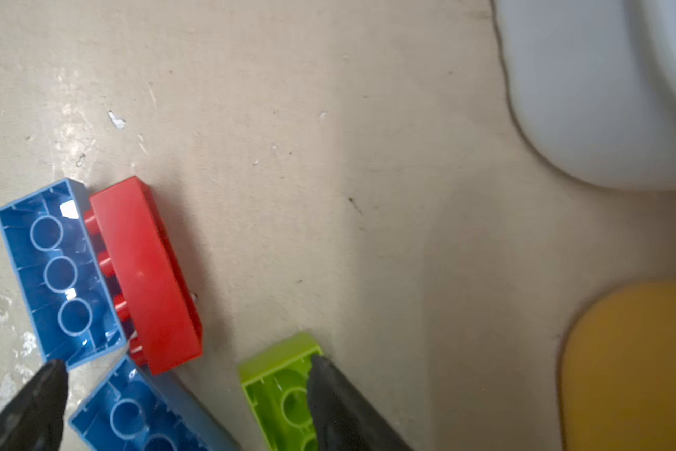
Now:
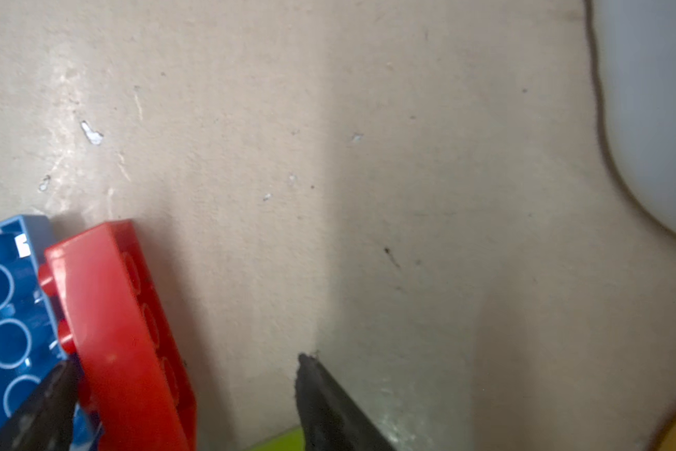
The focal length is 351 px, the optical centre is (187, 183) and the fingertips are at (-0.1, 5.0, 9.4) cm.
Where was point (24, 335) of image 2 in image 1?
[72, 268]
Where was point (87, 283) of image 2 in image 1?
[121, 218]
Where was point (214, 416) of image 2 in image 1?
[220, 337]
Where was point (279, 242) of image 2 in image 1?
[267, 197]
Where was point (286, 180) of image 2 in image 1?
[270, 149]
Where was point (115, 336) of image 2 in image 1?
[142, 258]
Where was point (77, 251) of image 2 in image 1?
[113, 196]
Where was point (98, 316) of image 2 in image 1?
[129, 243]
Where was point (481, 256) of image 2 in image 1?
[424, 201]
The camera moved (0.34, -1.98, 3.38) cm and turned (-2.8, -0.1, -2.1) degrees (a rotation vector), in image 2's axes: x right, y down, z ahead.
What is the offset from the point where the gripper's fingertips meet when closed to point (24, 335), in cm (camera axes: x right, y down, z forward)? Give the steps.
Match in image 1: (72, 268)
Lens distortion: small
Without the rotation = (72, 268) rotated by (2.8, 0.1, 2.1) degrees = (71, 246)
Disparity in y = 246 - 335 = -89 px
Pixels from centre = 246 - 183 = 63 px
Depth = (focal length · move down - pixels from centre · move ahead) / disparity = (351 · (-1.98) - 63 · 3.38) / (-89) = (-694.98 - 212.94) / (-89) = -907.92 / (-89) = 10.2 cm
Right of the camera ≈ -4.8 cm
Down from the camera ≈ 4.1 cm
Offset = (right, down, depth) - fingertips = (-4.8, 4.1, 10.2) - (-0.1, 5.0, 9.4) = (-4.7, -0.9, 0.8) cm
If I closed now, would that point be between the fingertips? maybe
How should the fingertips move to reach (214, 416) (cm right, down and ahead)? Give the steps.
Match in image 1: (220, 337)
Lens distortion: small
Without the rotation = (220, 337) rotated by (2.8, 0.1, 2.1) degrees = (215, 318)
Disparity in y = 318 - 416 = -98 px
Pixels from centre = 318 - 183 = 135 px
Depth = (focal length · move down - pixels from centre · move ahead) / disparity = (351 · (-1.98) - 135 · 3.38) / (-98) = (-694.98 - 456.3) / (-98) = -1151.28 / (-98) = 11.7 cm
Right of the camera ≈ 0.9 cm
Down from the camera ≈ 7.3 cm
Offset = (right, down, depth) - fingertips = (0.9, 7.3, 11.7) - (-0.1, 5.0, 9.4) = (1.0, 2.3, 2.3) cm
If I closed now, would that point be between the fingertips? no
